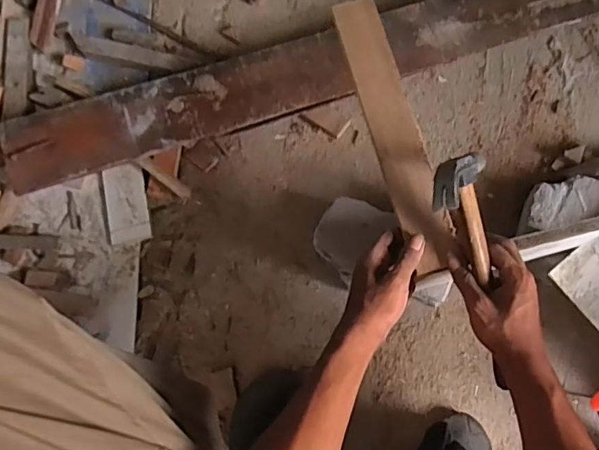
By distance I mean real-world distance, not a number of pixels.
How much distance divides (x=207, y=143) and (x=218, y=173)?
56 millimetres

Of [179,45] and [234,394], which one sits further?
[179,45]

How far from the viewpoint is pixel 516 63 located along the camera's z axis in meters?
0.813

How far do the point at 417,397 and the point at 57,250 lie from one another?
559 mm

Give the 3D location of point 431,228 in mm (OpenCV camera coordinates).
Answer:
(142, 4, 532)

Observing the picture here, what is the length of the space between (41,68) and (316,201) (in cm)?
49.0

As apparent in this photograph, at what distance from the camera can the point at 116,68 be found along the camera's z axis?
890 millimetres

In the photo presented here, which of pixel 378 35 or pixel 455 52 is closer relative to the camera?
pixel 378 35

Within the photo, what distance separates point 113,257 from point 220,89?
0.961 ft

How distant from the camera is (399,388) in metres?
0.715

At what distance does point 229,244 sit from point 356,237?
0.202 m

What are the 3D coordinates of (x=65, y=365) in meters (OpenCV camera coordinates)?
(-0.144, 0.089, 0.362)

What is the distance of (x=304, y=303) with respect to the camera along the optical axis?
769 mm

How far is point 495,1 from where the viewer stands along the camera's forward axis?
0.801 m

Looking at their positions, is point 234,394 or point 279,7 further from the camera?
point 279,7

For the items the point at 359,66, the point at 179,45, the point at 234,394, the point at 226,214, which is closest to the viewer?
the point at 359,66

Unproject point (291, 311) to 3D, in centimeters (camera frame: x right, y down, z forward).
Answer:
(-0.6, 12.6, 76.8)

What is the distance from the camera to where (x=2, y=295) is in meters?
0.347

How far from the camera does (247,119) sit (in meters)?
0.799

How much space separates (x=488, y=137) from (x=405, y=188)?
325 millimetres

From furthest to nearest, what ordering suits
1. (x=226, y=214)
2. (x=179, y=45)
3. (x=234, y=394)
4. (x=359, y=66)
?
(x=179, y=45) > (x=226, y=214) > (x=234, y=394) > (x=359, y=66)

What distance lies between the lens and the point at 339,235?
71.6 cm

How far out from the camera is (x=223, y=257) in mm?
802
